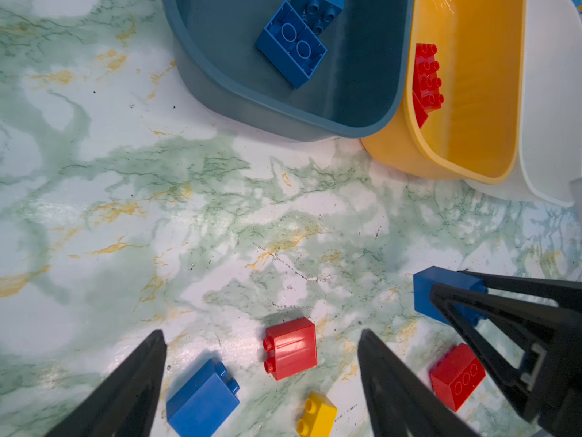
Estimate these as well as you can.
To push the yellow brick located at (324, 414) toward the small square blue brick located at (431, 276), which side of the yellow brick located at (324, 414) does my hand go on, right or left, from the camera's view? left
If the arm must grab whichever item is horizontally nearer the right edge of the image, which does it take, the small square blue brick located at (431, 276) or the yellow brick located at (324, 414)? the small square blue brick
